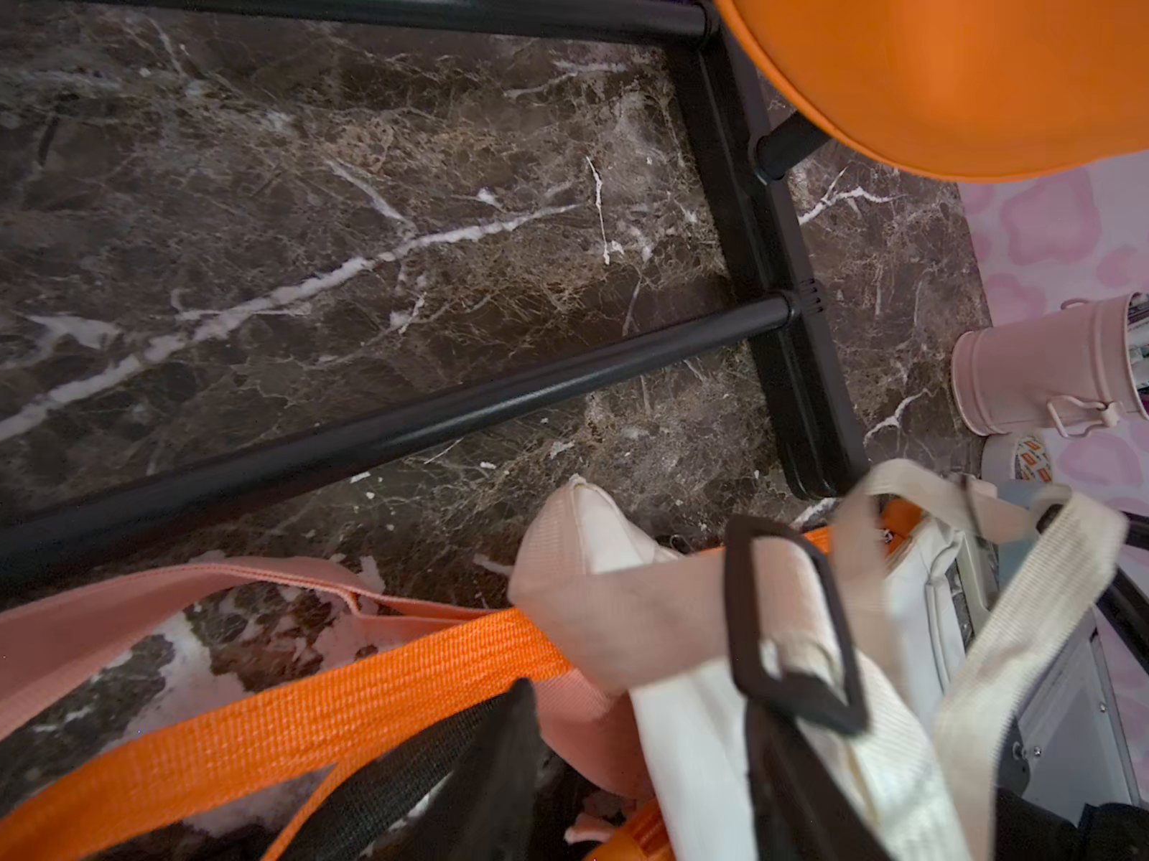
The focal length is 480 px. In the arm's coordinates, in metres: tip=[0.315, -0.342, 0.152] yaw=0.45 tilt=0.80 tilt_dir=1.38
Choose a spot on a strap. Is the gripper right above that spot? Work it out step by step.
Strap: pixel (73, 653)
Spot straight below the gripper: (474, 594)
Error right in the picture ~ -0.120 m
Error up in the picture ~ -0.004 m
Picture right, in the arm's axes = (cos(yaw), sin(yaw)) = (cos(0.45), sin(0.45)) = (0.900, 0.435)
Picture up, in the arm's axes = (-sin(yaw), cos(yaw)) = (-0.435, 0.900)
Move = error right * picture right + error up * picture up = -0.120 * (0.900, 0.435) + (-0.004) * (-0.435, 0.900) = (-0.106, -0.056) m
New position = tip + move = (0.315, -0.342) + (-0.106, -0.056) = (0.209, -0.398) m
Distance to move = sqrt((-0.106)**2 + (-0.056)**2) = 0.120 m
Lined up (within 0.02 m)? 0.120 >= 0.02, so no
